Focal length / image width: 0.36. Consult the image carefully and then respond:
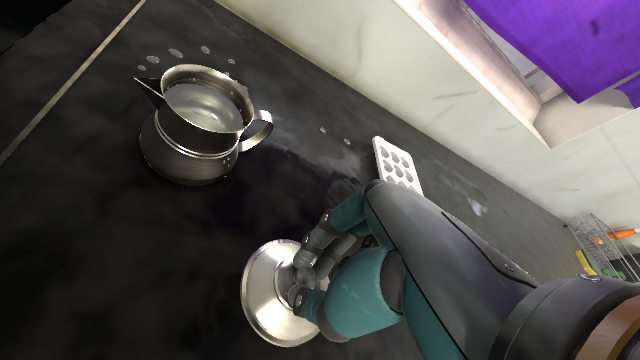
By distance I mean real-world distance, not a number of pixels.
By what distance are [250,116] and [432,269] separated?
8.31 inches

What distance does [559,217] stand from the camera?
51.13 inches

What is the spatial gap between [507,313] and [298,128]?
0.378 meters

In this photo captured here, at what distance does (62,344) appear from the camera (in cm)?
16.1

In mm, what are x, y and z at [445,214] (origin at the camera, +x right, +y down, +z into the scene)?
(52, 14, 104)

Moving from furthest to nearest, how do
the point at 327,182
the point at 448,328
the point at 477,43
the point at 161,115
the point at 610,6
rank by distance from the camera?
the point at 477,43
the point at 610,6
the point at 327,182
the point at 161,115
the point at 448,328

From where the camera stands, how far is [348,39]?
0.519 m

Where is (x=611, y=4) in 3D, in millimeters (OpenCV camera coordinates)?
(607, -365, 518)

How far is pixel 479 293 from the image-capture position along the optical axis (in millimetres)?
67

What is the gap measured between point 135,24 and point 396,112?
0.578 m

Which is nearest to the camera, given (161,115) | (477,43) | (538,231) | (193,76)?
(161,115)

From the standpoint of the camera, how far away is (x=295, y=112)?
1.406ft

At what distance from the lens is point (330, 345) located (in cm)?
26.3

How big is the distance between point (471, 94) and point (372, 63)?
0.943 ft

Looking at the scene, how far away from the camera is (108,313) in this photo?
18.0 cm

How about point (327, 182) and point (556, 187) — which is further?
point (556, 187)

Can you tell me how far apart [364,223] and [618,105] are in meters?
1.049

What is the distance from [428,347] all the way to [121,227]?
241mm

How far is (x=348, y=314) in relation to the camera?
0.329 ft

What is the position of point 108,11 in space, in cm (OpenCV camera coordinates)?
(-26.2, -20.9, 30.8)

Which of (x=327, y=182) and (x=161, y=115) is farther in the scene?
(x=327, y=182)

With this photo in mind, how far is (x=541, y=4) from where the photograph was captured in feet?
1.696

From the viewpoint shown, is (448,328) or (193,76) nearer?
(448,328)
